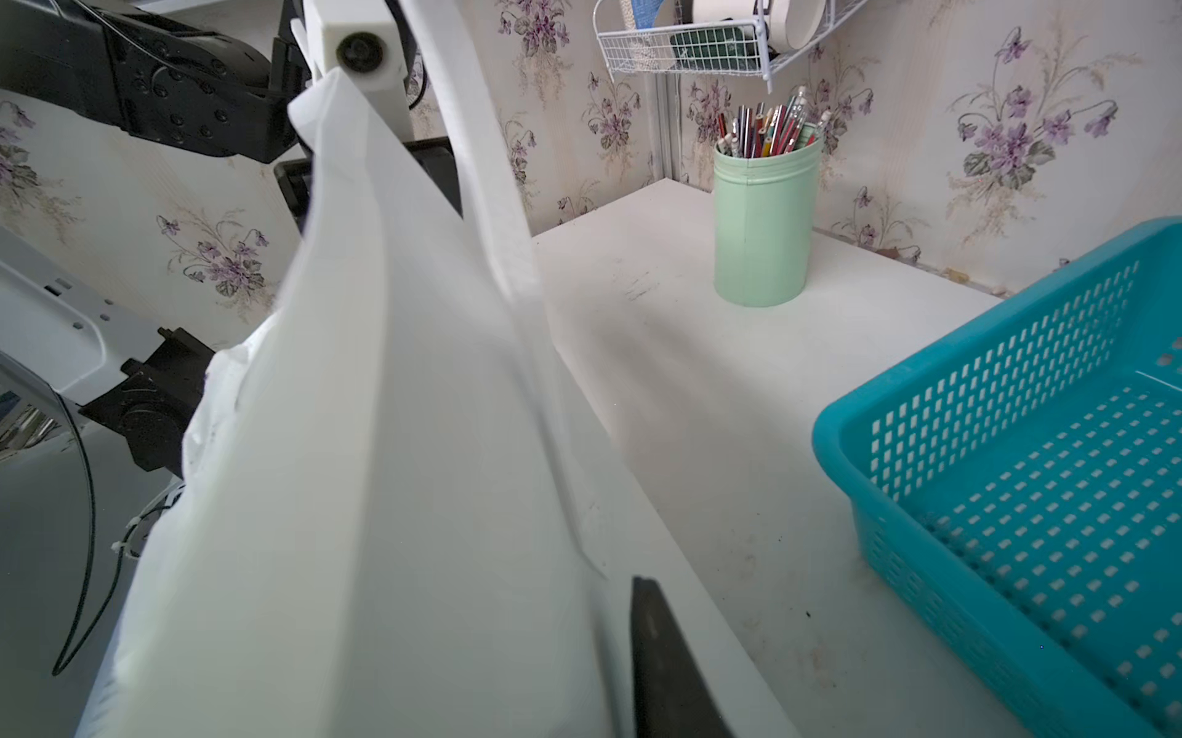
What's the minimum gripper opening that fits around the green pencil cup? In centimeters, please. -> 9.7
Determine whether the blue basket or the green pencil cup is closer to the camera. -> blue basket
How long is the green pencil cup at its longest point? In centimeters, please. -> 14.9
